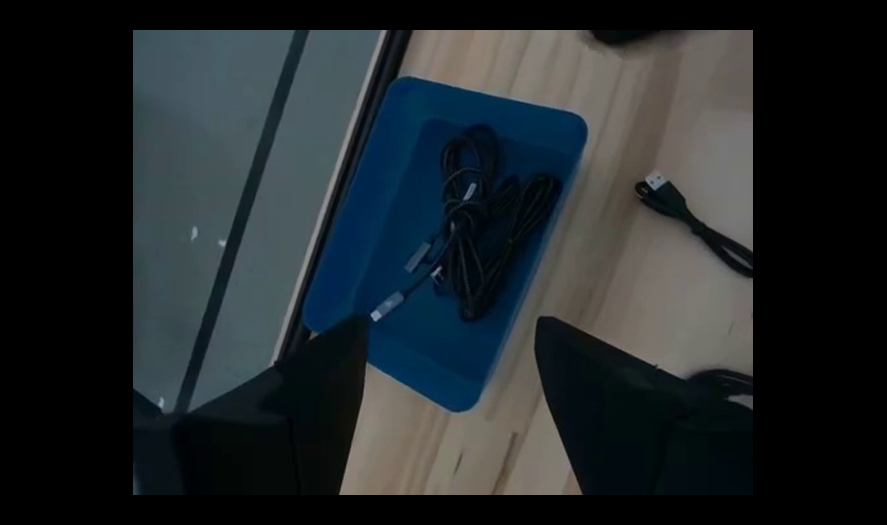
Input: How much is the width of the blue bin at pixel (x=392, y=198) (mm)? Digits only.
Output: 191
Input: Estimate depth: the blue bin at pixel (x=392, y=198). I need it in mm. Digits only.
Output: 450
